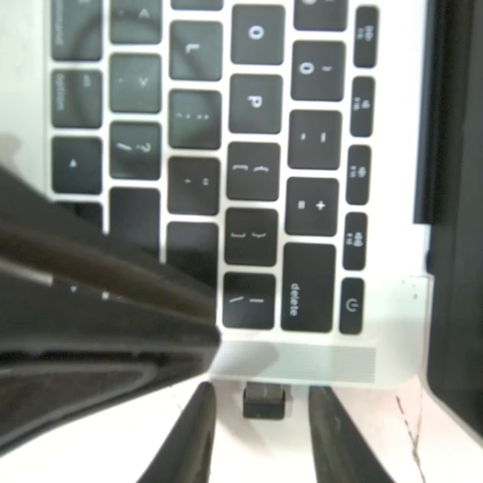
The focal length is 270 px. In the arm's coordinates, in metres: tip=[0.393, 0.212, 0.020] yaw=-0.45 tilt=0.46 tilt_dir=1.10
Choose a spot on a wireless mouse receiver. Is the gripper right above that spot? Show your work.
Wireless mouse receiver: pixel (264, 401)
Spot straight below the gripper: (261, 396)
Offset right in the image: about 0.001 m
Offset up in the image: about 0.000 m
Image right, in the arm's axes = (cos(yaw), sin(yaw)) = (cos(-0.45), sin(-0.45)) = (0.900, -0.435)
Image up, in the arm's axes = (-sin(yaw), cos(yaw)) = (0.435, 0.900)
Move = offset right * image right + offset up * image up = 0.001 * (0.900, -0.435) + 0.000 * (0.435, 0.900) = (0.001, 0.000) m
New position = tip + move = (0.393, 0.212) + (0.001, 0.000) = (0.394, 0.212) m
Length of the move = sqrt(0.001^2 + 0.000^2) = 0.001 m
Lined up (within 0.02 m)? 0.001 < 0.02, so yes
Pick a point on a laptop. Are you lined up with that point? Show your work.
Laptop: pixel (397, 323)
Spot straight below the gripper: (261, 396)
Offset right in the image: about 0.043 m
Offset up in the image: about 0.025 m
Image right, in the arm's axes = (cos(yaw), sin(yaw)) = (cos(-0.45), sin(-0.45)) = (0.900, -0.435)
Image up, in the arm's axes = (-sin(yaw), cos(yaw)) = (0.435, 0.900)
Move = offset right * image right + offset up * image up = 0.043 * (0.900, -0.435) + 0.025 * (0.435, 0.900) = (0.050, 0.004) m
New position = tip + move = (0.393, 0.212) + (0.050, 0.004) = (0.443, 0.216) m
Length of the move = sqrt(0.050^2 + 0.004^2) = 0.050 m
Lined up (within 0.02 m)? 0.050 >= 0.02, so no
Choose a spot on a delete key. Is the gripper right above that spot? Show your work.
Delete key: pixel (309, 288)
Spot straight below the gripper: (261, 396)
Offset right in the image: about 0.015 m
Offset up in the image: about 0.036 m
Image right, in the arm's axes = (cos(yaw), sin(yaw)) = (cos(-0.45), sin(-0.45)) = (0.900, -0.435)
Image up, in the arm's axes = (-sin(yaw), cos(yaw)) = (0.435, 0.900)
Move = offset right * image right + offset up * image up = 0.015 * (0.900, -0.435) + 0.036 * (0.435, 0.900) = (0.029, 0.026) m
New position = tip + move = (0.393, 0.212) + (0.029, 0.026) = (0.422, 0.238) m
Length of the move = sqrt(0.029^2 + 0.026^2) = 0.039 m
Lined up (within 0.02 m)? 0.039 >= 0.02, so no
